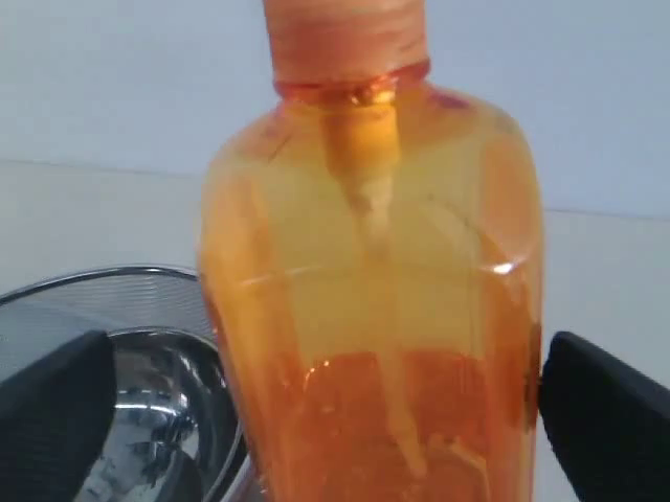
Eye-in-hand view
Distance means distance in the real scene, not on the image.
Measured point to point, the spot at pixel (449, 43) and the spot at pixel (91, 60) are 43.4 centimetres apart.
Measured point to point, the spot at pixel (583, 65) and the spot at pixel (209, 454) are 37.5 centimetres apart.
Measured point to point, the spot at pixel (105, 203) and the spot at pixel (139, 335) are 42.5 centimetres apart.
